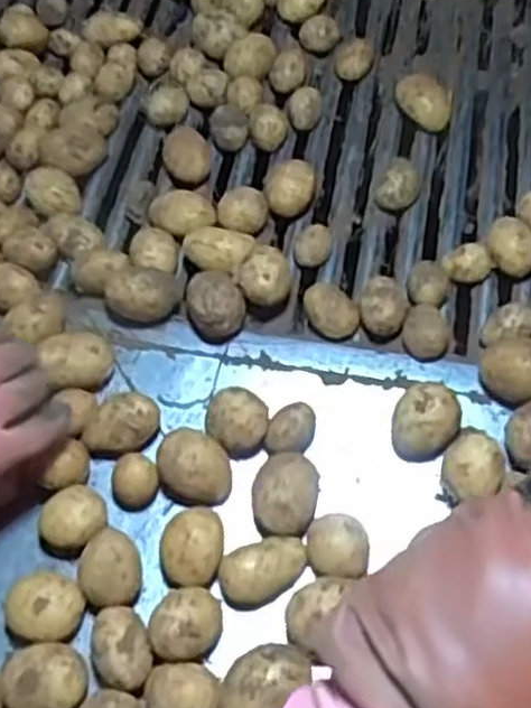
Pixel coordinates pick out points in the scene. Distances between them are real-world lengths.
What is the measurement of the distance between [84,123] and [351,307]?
28.8 cm

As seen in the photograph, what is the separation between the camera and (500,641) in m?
0.312

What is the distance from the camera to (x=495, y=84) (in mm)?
762

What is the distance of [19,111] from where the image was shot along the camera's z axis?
724 millimetres

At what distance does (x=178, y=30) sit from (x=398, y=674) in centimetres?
68.8

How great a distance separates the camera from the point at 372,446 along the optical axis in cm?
62.0

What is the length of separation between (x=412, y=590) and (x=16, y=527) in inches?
13.28

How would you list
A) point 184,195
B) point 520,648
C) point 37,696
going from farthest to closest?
point 184,195 > point 37,696 > point 520,648

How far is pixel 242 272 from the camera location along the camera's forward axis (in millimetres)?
605

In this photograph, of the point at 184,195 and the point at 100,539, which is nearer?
the point at 100,539

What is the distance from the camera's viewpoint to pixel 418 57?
2.605ft

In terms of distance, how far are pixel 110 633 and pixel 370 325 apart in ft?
0.923

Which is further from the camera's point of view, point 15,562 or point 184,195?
point 184,195

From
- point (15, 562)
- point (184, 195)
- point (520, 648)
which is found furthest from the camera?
point (184, 195)

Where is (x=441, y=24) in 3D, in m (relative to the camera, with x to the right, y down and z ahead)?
(0.177, -0.331, 0.787)

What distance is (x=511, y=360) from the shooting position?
1.863 feet

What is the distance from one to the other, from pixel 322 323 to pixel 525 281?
161 mm

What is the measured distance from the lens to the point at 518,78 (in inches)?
30.19

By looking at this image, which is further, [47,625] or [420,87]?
[420,87]

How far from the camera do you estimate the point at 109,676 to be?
1.648 ft

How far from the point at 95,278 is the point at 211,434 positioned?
15.9 centimetres

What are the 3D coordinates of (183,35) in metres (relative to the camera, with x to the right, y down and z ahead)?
(-0.086, -0.330, 0.813)

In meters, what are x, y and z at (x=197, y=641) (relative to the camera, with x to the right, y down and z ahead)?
(-0.040, 0.169, 0.507)
